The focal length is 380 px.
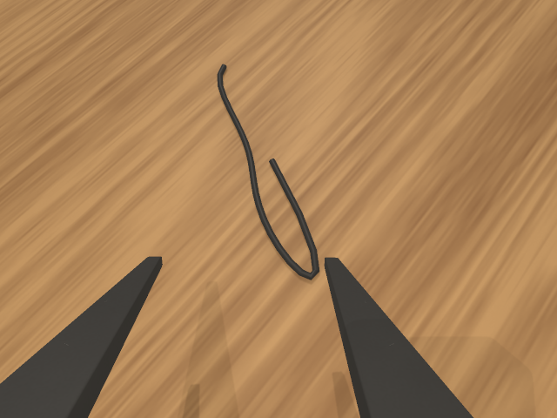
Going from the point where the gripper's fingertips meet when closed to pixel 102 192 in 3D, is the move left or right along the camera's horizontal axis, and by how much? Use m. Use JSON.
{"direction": "left", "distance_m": 0.095}

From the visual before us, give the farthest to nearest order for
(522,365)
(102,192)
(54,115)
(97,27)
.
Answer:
(97,27) > (54,115) > (102,192) > (522,365)

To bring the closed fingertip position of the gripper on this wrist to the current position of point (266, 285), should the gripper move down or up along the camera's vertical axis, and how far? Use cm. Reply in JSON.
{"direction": "down", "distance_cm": 2.0}

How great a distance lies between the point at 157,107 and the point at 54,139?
7.2cm

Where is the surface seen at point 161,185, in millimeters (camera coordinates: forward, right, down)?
(231, -72, -14)

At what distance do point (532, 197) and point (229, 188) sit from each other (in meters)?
0.171

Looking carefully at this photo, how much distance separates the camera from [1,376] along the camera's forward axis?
192 mm

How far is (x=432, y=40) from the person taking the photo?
0.864 feet

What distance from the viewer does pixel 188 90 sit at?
0.860 feet

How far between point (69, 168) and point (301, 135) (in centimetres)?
15.1

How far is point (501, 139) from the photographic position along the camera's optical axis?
0.226 metres

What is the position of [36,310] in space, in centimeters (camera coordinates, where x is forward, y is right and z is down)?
(20.5, -13.2, 5.5)

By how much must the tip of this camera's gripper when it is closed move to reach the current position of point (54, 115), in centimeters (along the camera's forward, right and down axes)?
(11.5, -14.2, -8.5)

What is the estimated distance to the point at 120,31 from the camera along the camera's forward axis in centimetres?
29.3

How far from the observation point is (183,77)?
0.879ft

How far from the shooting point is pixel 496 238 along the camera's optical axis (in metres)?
0.201

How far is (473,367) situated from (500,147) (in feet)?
0.416

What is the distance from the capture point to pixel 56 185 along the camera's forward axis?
238 mm

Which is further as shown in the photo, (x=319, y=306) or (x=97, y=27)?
(x=97, y=27)

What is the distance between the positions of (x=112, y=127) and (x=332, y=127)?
146 mm

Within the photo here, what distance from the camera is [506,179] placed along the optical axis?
0.704 ft

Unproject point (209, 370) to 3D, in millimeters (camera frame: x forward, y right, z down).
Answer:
(185, -34, 79)

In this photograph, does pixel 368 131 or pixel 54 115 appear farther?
pixel 54 115

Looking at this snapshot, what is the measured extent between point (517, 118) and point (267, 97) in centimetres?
15.7

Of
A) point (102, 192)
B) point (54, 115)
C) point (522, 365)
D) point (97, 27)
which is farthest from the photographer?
point (97, 27)

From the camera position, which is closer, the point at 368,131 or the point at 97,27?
the point at 368,131

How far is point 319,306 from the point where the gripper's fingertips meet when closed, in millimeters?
65
